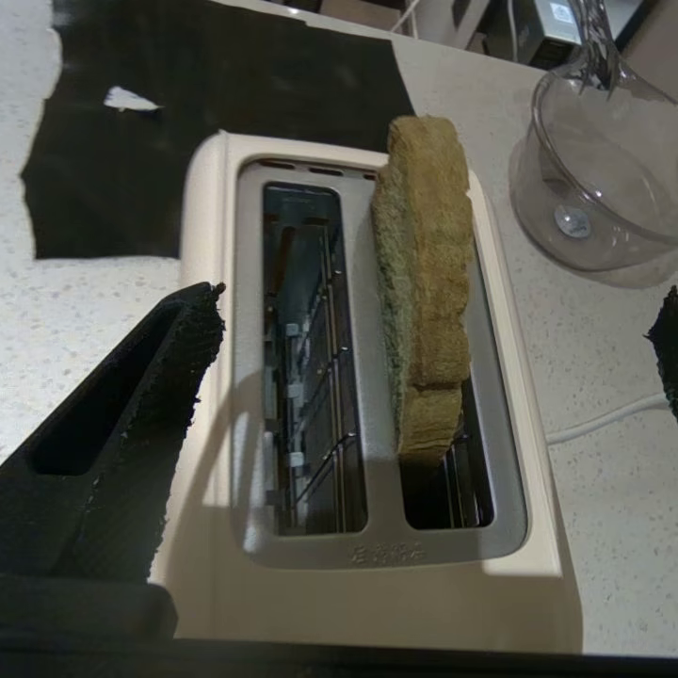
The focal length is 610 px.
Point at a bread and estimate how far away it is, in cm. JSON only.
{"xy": [420, 196], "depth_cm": 16.0}
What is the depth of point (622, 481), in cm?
41.5
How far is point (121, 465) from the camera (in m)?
0.08
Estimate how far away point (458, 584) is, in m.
0.17
